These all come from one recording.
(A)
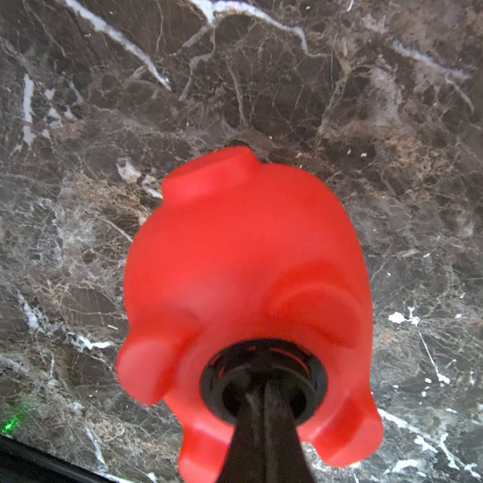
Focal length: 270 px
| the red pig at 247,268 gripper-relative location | left: 6 millimetres, up: 44 millimetres, forward: 7 millimetres |
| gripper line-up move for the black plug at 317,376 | right: 17 millimetres, up: 10 millimetres |
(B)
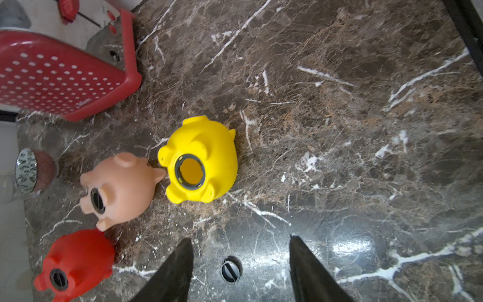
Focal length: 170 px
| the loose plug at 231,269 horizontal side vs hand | left |
